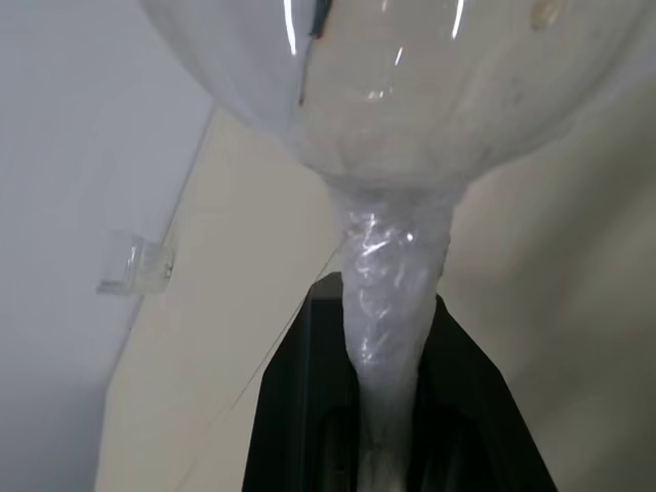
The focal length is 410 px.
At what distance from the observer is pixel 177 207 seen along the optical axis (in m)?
0.608

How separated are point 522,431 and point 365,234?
1.42 inches

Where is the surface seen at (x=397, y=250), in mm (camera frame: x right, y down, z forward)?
(10, 0, 55)

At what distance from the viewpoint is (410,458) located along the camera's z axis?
64mm

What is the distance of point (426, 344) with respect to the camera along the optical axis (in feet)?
0.214

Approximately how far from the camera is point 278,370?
0.063 meters

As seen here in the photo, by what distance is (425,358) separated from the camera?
0.207 feet

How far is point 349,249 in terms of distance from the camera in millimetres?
56

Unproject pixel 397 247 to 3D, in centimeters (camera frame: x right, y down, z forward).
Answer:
(1.0, 0.0, 5.5)

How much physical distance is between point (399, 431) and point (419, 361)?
0.036ft

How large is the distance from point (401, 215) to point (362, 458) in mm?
38

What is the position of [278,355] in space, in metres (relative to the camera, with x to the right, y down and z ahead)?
(-0.007, 0.017, 0.066)

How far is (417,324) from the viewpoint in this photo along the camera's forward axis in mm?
61

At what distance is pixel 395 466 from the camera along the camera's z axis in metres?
0.063

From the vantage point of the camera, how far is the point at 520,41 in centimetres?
11.4

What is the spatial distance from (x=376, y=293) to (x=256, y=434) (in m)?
0.026
